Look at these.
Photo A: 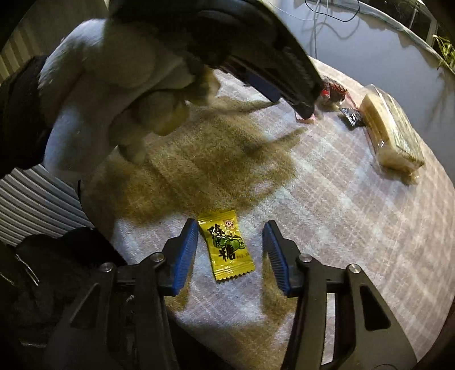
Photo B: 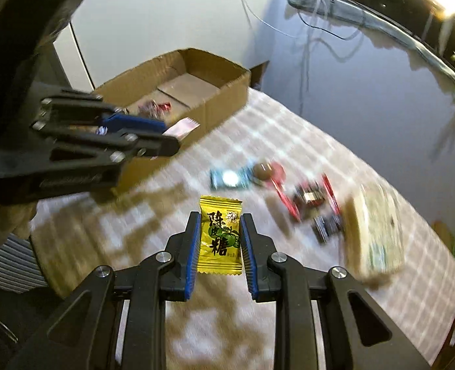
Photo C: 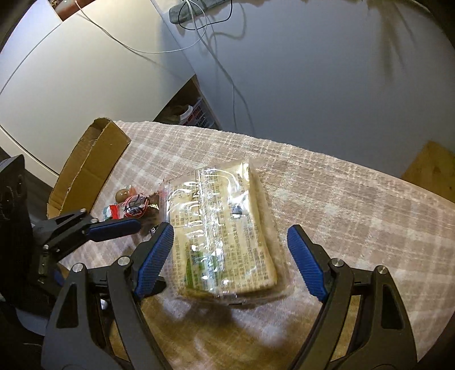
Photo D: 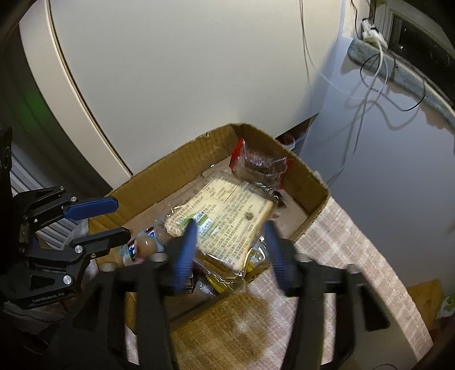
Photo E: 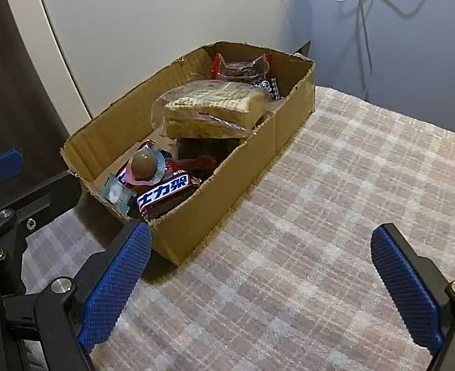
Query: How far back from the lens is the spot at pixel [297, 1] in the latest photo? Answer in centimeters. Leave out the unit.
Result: 61.1
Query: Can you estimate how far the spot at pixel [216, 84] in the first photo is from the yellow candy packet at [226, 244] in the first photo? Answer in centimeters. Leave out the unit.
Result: 10.9
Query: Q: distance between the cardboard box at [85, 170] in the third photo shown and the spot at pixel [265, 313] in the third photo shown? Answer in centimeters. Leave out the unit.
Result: 32.9
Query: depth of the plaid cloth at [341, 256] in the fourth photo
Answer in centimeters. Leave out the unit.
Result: 18.4
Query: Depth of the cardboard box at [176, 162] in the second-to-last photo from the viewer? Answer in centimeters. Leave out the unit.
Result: 22.8
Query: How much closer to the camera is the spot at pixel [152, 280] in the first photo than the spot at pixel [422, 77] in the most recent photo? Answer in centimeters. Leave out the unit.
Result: 52.6
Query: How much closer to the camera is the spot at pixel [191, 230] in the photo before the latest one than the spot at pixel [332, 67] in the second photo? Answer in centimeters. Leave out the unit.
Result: 40.7
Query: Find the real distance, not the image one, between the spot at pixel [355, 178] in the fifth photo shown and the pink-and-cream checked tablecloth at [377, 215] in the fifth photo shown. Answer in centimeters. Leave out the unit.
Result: 4.6
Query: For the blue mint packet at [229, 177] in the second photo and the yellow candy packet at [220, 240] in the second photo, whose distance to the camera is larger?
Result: blue mint packet
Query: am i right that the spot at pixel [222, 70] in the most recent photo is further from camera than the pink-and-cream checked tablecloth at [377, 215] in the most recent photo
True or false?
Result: true
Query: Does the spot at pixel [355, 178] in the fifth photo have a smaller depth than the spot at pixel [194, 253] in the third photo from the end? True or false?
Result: false
